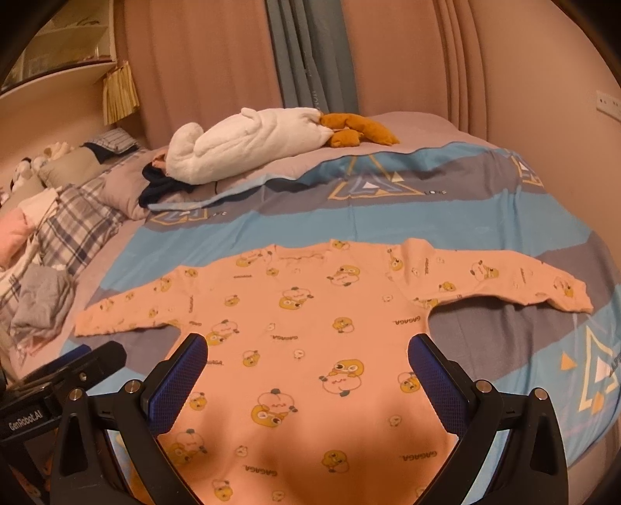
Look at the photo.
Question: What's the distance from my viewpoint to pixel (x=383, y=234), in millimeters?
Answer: 426 mm.

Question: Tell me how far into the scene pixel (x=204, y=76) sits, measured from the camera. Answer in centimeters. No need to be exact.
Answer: 103 cm.

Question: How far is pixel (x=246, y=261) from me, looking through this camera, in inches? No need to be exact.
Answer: 17 in.

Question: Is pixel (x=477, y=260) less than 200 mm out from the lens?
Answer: No.

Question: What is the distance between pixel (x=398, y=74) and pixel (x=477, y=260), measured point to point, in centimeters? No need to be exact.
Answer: 129 cm.

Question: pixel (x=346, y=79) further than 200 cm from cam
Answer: No.

